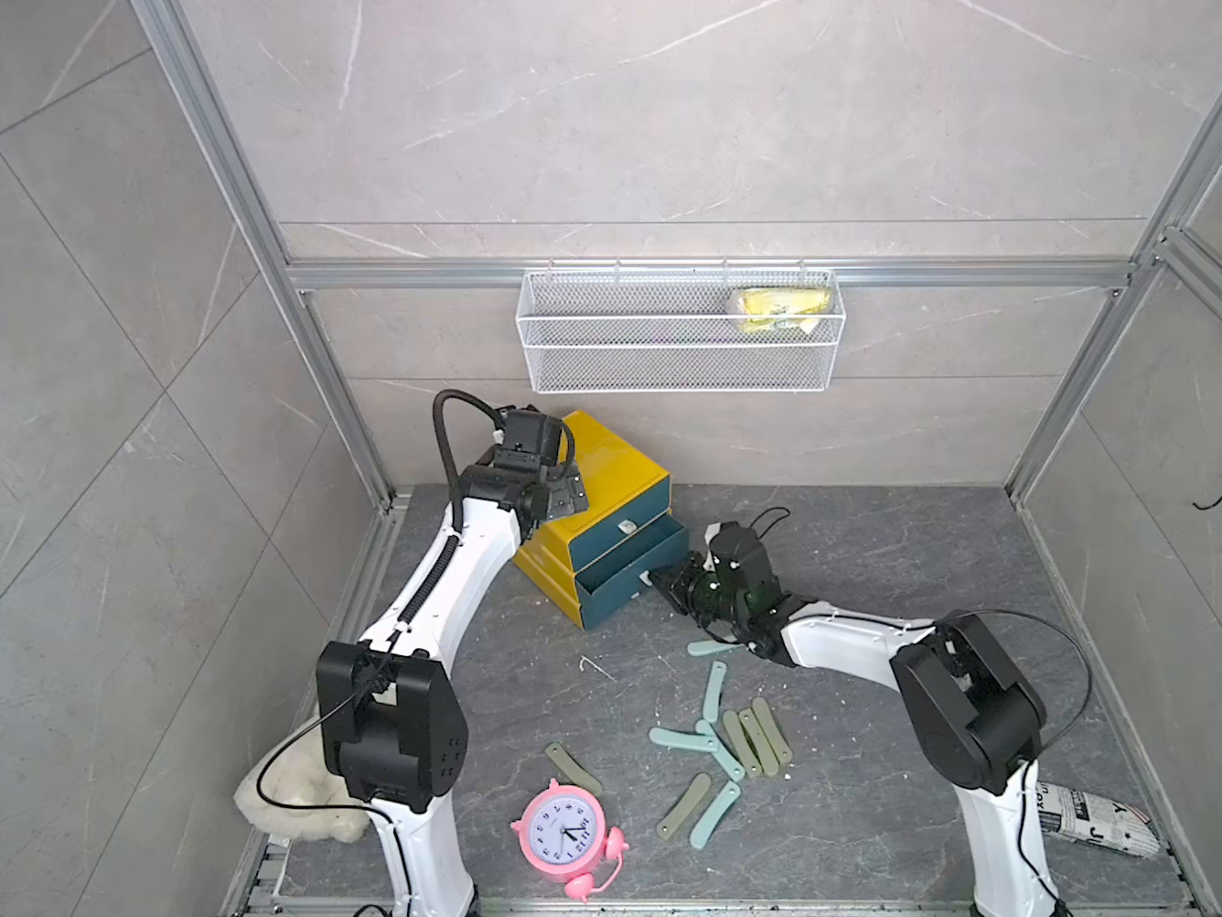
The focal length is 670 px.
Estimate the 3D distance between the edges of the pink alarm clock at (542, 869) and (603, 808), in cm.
9.9
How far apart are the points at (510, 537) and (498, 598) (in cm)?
48.1
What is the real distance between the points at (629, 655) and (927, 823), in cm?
46.1
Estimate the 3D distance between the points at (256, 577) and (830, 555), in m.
0.868
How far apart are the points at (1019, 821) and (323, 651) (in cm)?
59.5
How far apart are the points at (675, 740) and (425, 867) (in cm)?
40.6
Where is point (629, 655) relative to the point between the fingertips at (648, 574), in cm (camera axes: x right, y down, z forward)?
-2.9, 12.5, 4.5
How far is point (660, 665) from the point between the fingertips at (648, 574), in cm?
14.5
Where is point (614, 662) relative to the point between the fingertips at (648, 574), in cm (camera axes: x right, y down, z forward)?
-5.2, 13.4, 3.8
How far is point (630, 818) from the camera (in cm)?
85.9
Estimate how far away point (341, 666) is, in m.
0.495
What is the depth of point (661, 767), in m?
0.902
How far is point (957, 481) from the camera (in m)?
1.264
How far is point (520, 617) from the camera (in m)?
1.064
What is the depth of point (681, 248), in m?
0.921
